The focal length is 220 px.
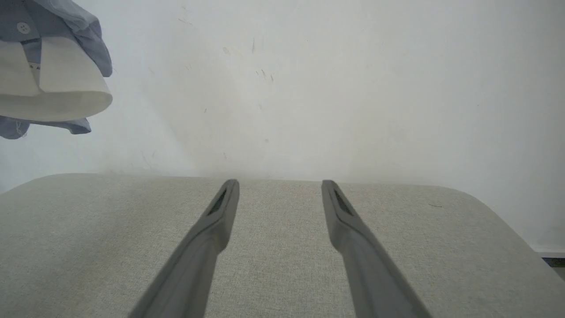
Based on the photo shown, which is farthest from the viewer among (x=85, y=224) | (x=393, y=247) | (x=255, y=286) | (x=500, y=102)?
(x=500, y=102)

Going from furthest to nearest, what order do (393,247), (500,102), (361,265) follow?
(500,102) > (393,247) > (361,265)

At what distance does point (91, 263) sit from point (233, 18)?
47.4 cm

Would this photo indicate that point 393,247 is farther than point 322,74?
No

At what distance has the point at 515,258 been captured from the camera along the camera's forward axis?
0.27 meters

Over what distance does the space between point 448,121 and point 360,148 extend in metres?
0.19

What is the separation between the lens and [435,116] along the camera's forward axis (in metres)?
0.47

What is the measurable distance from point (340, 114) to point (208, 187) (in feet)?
1.08

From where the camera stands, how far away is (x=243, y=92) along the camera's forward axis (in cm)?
50.9

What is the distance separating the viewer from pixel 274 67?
0.47m

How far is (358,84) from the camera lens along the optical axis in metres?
0.46

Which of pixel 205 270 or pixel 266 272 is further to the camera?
pixel 266 272

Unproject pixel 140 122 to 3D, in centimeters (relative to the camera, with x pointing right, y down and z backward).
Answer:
(-39.0, -10.1, -59.8)

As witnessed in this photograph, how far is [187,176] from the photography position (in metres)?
0.66

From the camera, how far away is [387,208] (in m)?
0.36

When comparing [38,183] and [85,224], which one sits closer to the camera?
[85,224]

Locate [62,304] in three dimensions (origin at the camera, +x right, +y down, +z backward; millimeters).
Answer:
(-242, 161, -225)

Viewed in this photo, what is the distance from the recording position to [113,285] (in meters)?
0.24

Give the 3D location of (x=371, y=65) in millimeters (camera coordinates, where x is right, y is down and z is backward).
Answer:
(184, -189, -441)

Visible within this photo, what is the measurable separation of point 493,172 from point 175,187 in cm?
72.9

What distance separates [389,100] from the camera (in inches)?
18.44

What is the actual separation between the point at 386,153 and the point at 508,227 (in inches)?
10.11

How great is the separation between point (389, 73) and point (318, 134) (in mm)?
197
